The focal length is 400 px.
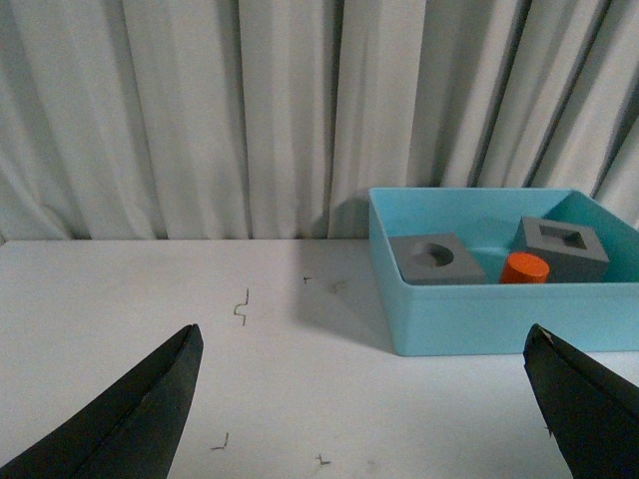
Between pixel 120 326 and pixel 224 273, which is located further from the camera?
pixel 224 273

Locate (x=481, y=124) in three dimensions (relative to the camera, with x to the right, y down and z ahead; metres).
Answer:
(0.223, -0.166, 0.544)

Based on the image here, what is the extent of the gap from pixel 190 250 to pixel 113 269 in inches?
4.35

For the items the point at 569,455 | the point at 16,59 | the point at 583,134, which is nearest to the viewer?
the point at 569,455

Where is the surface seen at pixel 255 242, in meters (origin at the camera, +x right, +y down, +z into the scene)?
(-0.103, -0.004, 0.639)

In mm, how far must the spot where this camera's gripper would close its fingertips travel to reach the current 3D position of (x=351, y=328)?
383

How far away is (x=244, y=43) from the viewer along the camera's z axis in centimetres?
46.7

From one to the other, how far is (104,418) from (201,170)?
1.761 feet

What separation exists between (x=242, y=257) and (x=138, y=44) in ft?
1.005

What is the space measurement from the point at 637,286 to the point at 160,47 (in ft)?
1.895

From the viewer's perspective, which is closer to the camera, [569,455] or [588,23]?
[569,455]

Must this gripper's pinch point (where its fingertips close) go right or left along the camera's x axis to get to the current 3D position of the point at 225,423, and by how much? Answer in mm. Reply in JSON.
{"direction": "left", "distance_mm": 96}

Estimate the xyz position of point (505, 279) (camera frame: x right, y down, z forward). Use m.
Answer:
(0.215, 0.040, 0.457)

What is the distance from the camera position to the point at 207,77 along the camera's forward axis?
1.625 ft

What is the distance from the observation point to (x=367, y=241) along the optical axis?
0.642m

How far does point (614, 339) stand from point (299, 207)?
1.416ft

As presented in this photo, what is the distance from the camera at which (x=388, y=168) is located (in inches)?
22.68

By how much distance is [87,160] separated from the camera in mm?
547

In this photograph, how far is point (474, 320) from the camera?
1.328ft

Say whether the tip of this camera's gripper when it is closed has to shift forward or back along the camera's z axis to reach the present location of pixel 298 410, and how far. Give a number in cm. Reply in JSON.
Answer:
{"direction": "forward", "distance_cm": 28.0}

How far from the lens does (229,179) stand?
22.97 inches

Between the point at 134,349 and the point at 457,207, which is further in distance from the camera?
the point at 457,207

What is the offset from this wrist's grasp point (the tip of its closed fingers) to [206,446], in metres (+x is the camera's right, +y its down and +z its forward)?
(-0.109, 0.156, 0.247)

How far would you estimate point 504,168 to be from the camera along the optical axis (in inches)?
22.95

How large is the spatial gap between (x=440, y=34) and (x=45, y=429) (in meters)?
0.601

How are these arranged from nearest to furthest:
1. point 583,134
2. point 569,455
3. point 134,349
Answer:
point 569,455
point 134,349
point 583,134

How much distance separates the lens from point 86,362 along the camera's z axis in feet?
1.411
